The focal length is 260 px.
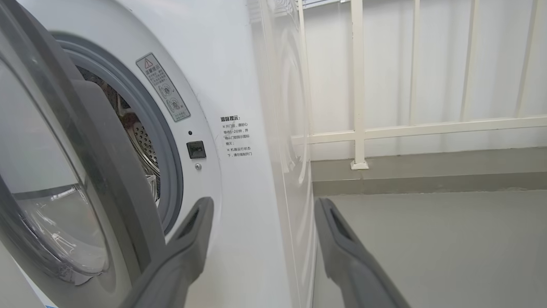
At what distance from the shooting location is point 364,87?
96.0 cm

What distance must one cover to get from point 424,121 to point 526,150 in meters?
0.437

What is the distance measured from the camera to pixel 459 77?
989mm

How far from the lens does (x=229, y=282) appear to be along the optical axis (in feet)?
1.136

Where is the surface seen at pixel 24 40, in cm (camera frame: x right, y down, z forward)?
(-14.8, -6.8, 13.5)

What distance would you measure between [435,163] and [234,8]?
1.094 meters

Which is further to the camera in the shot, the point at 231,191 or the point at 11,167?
the point at 11,167

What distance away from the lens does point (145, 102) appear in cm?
29.6

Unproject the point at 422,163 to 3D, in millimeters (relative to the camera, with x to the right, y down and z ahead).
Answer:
(613, 39, 1071)

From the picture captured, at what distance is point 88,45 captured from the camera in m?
0.286

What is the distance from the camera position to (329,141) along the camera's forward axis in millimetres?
1065

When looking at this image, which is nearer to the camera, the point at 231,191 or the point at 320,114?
the point at 231,191

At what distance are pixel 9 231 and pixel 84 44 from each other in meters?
0.346

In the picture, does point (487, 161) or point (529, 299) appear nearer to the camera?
point (529, 299)

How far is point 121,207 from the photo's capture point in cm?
15.9

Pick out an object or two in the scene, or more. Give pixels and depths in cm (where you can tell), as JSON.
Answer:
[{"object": "white washing machine", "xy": [245, 80], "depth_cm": 25.0}, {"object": "drum", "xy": [144, 143]}]

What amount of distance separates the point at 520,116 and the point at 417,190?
47.4 cm

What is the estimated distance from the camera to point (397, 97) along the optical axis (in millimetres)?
1050
